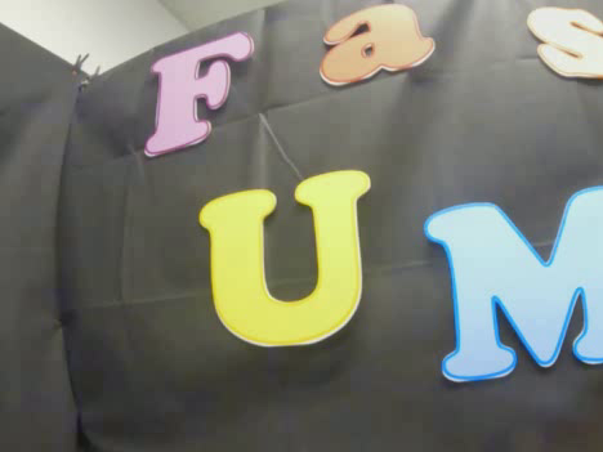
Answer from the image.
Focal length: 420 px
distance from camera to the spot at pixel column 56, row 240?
Somewhere near 1.074m.
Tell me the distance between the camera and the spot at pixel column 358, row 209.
Somewhere near 0.768m.
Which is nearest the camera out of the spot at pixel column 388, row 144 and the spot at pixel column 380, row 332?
The spot at pixel column 380, row 332, it seems.
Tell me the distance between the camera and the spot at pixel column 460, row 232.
That's 0.670m.
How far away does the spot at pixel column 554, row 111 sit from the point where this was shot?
I'd say 0.668m.
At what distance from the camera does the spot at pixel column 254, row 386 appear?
Maybe 0.732m.
